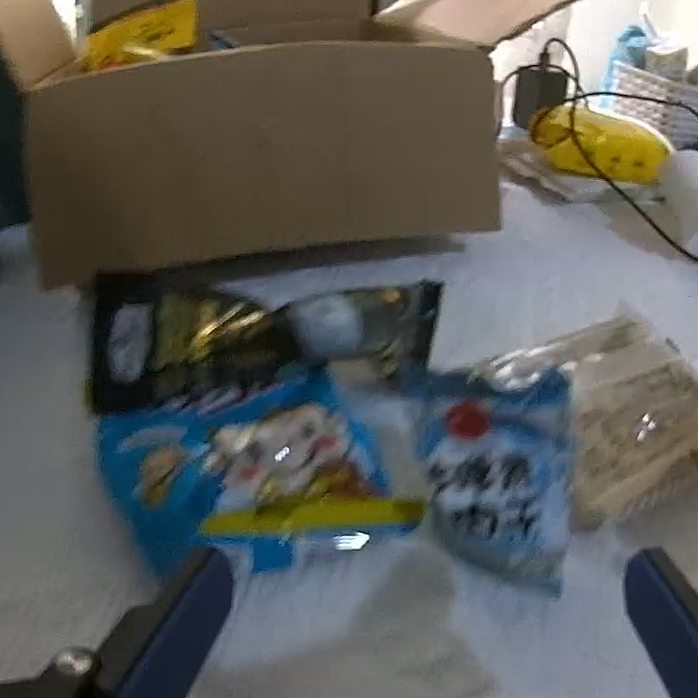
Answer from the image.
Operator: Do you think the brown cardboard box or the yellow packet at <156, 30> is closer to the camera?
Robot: brown cardboard box
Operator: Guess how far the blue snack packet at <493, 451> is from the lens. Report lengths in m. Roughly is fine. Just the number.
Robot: 0.16
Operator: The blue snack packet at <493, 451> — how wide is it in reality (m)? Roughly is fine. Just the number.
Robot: 0.04
